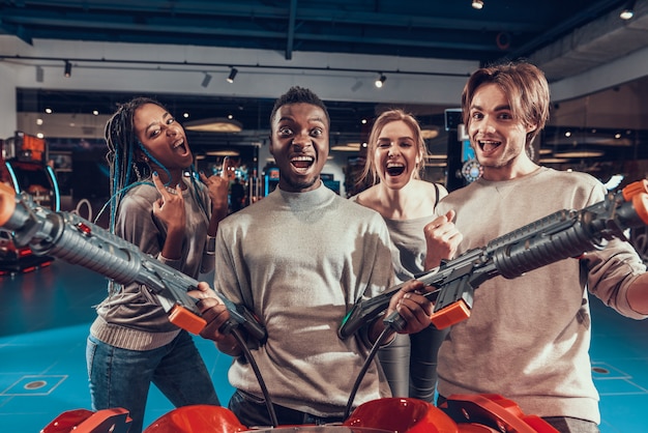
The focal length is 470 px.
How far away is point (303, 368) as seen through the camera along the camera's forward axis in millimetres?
1146

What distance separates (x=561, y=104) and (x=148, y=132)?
8.73m

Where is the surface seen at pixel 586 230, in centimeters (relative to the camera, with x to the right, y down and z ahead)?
(39, 2, 69)

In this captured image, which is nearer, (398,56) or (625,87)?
(625,87)

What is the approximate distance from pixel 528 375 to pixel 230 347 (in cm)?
70

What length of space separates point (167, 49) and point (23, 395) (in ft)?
22.9

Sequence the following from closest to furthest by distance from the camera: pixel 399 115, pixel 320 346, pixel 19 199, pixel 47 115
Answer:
pixel 19 199
pixel 320 346
pixel 399 115
pixel 47 115

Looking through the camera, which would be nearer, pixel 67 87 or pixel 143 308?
pixel 143 308

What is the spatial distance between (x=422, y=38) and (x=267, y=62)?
2.80 m

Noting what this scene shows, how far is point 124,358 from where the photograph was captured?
1.48m

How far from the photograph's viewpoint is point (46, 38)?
8398mm

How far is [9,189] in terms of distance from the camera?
23.2 inches

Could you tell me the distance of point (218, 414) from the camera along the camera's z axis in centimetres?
82

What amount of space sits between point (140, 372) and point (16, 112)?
906 cm

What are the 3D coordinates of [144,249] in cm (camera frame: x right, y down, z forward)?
(-55, 10, 144)

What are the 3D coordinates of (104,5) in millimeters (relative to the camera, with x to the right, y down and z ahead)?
(-3208, -3072, 6883)

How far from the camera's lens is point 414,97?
29.9ft

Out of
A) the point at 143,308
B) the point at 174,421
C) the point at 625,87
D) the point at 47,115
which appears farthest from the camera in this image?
the point at 47,115

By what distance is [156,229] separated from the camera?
1455 millimetres

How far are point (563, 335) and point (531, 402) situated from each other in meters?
0.18

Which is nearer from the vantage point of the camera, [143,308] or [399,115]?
[143,308]

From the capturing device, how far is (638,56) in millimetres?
6711

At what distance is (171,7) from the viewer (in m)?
6.75
